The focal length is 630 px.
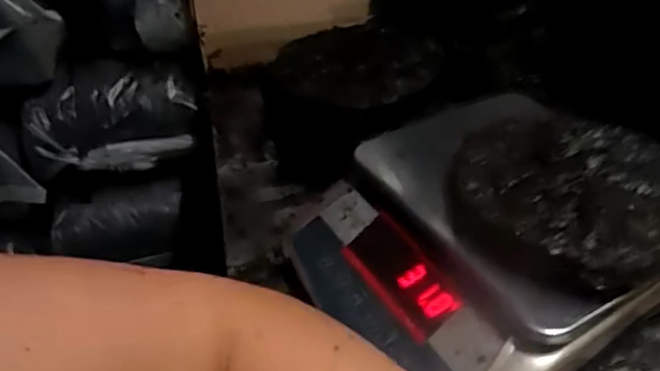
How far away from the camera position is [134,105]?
1080mm

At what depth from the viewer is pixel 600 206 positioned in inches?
20.24

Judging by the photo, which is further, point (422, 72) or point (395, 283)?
point (422, 72)

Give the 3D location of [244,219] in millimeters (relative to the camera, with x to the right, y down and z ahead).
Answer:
(-103, 41, 773)

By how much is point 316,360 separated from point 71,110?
0.908 metres

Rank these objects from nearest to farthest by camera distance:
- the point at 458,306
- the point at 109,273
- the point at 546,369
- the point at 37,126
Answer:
the point at 109,273, the point at 546,369, the point at 458,306, the point at 37,126

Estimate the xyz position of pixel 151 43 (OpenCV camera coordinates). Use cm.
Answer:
(-28.9, -23.0, 104.2)

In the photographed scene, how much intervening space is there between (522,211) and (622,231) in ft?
0.257

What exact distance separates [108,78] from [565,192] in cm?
87.8

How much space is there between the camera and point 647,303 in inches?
21.24

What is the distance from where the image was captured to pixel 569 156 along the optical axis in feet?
1.892

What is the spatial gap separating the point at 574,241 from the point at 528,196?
0.210ft

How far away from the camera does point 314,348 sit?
0.271m

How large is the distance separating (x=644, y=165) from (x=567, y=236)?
14.4 centimetres

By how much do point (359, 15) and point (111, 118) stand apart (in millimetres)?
448

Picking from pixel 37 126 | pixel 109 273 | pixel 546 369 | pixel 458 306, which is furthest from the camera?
pixel 37 126

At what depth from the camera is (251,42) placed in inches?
39.57

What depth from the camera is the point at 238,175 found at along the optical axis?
0.809m

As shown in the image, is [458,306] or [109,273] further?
[458,306]

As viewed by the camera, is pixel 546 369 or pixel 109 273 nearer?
pixel 109 273

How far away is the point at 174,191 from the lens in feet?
3.699

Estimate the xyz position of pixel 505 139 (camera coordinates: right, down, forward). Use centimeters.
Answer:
(16.8, -4.4, 59.7)

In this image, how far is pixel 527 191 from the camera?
0.535 m
